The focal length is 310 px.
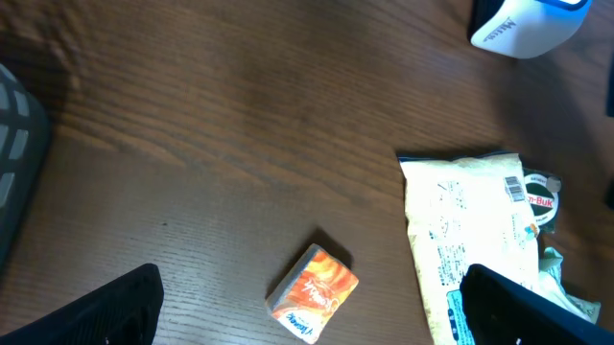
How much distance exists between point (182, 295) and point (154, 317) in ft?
0.699

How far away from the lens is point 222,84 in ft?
0.952

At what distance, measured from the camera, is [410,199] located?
1.012 ft

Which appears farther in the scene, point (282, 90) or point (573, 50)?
point (573, 50)

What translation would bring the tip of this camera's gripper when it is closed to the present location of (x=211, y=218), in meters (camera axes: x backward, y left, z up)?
(-0.193, 0.090, -0.008)

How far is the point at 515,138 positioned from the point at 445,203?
13.8 centimetres

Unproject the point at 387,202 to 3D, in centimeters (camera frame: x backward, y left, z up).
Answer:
(-32.1, -8.0, -3.0)

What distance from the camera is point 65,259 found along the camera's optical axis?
10.43 inches

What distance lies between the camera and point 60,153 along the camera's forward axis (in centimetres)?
26.4

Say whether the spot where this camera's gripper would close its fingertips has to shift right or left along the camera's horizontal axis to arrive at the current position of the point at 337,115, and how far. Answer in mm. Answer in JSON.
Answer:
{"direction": "right", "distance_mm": 28}

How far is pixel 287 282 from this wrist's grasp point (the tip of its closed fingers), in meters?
0.202

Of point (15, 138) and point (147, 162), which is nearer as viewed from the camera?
point (15, 138)

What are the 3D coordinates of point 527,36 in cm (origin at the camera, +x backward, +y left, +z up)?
(-31.1, -22.0, 13.8)

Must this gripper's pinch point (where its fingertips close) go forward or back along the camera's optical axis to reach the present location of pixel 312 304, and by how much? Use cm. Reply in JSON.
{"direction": "forward", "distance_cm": 18.0}

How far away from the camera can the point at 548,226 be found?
35.2cm

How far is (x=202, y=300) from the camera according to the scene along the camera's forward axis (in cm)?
28.6

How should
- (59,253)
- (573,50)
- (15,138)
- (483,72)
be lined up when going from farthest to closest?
(573,50), (483,72), (59,253), (15,138)

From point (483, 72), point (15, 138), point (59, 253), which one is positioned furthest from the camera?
point (483, 72)

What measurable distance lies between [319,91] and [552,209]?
0.277 m

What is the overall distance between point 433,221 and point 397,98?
0.130 m

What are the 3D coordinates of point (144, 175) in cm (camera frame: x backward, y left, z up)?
(-27.7, 14.8, -0.2)

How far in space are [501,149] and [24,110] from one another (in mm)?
435

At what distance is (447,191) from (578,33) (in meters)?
0.278

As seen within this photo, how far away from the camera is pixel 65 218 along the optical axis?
265 mm

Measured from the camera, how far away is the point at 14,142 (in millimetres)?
207

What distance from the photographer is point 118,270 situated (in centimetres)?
27.3
